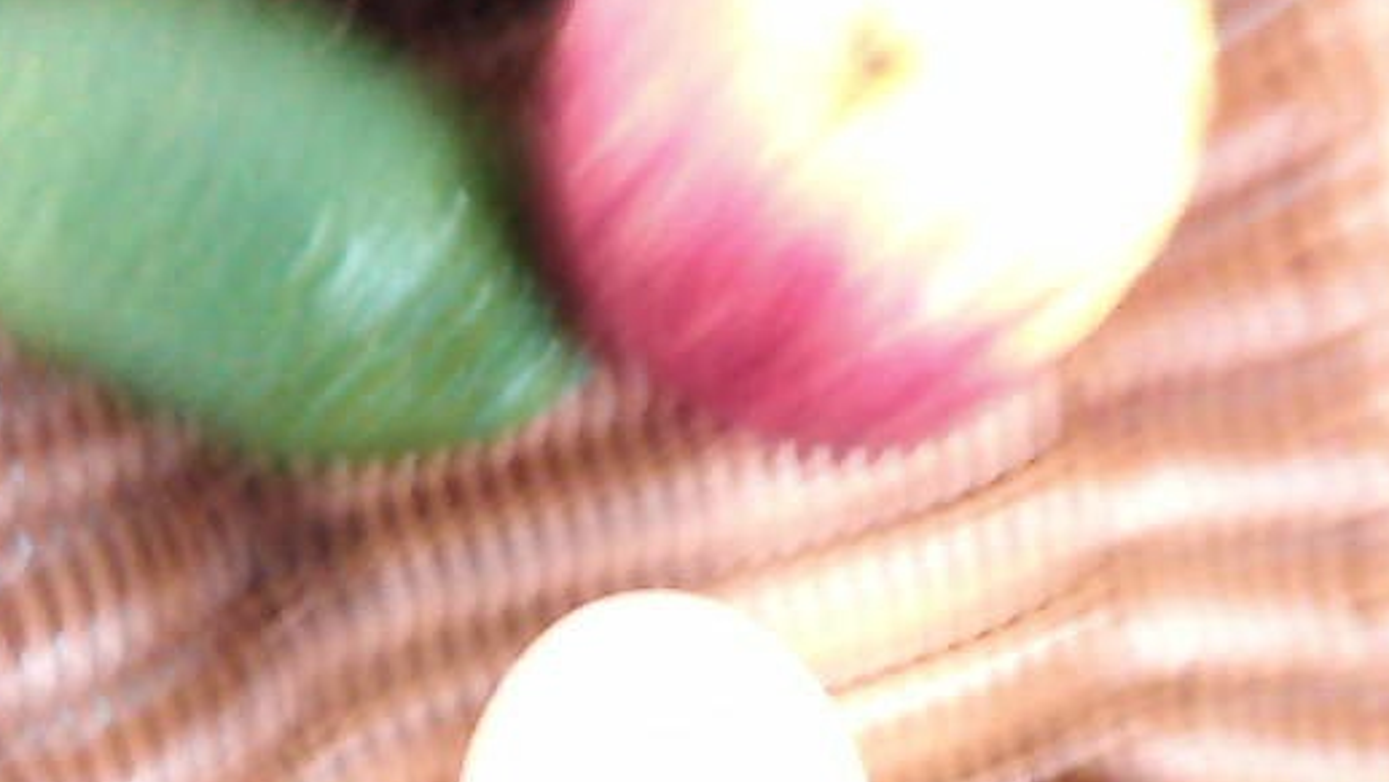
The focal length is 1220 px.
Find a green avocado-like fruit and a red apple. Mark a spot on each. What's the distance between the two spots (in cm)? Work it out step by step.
Green avocado-like fruit: at (213, 205), depth ≈ 13.0 cm
Red apple: at (866, 165), depth ≈ 11.6 cm
Difference in the image plane ≈ 6.7 cm
Depth difference = 13.0 - 11.6 = 1.4 cm
Distance = √(difference in the image plane² + depth difference²) = √(6.7² + 1.4²) = 6.8 cm
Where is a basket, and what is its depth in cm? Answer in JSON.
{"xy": [1159, 632], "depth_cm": 18.8}
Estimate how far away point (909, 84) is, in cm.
11.7
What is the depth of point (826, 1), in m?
0.117
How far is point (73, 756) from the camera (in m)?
0.158
